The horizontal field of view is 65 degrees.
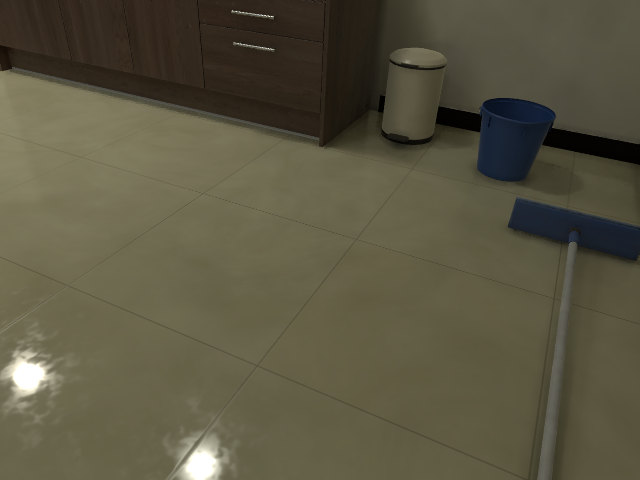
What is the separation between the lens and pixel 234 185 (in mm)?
1887

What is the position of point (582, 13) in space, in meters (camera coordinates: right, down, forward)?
(1.075, -0.928, 2.046)

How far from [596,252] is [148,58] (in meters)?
2.102

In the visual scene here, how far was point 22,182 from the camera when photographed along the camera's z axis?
1832mm

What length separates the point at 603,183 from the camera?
2045mm

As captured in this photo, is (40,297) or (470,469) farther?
(40,297)

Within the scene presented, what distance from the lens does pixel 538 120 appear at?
203.3 cm

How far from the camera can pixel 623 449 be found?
3.346 feet

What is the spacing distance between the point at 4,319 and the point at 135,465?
580mm

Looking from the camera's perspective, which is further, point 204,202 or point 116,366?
point 204,202

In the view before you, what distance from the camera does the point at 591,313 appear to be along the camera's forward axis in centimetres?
136.7

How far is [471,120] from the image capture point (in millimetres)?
2445

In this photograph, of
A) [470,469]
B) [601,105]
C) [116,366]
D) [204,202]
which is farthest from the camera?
[601,105]

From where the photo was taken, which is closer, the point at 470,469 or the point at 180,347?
the point at 470,469

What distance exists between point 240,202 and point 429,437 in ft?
3.480

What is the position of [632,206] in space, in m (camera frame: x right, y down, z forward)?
(1.183, -0.127, 1.891)

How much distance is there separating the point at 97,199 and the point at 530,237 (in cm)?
149.6

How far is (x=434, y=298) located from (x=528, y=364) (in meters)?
0.296

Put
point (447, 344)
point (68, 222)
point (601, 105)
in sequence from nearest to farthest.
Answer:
point (447, 344) → point (68, 222) → point (601, 105)

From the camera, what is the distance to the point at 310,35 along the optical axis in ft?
6.528

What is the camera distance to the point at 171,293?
1357 millimetres

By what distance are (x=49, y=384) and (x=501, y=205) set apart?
60.61 inches

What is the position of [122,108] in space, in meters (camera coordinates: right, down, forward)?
(-0.992, -0.661, 2.509)
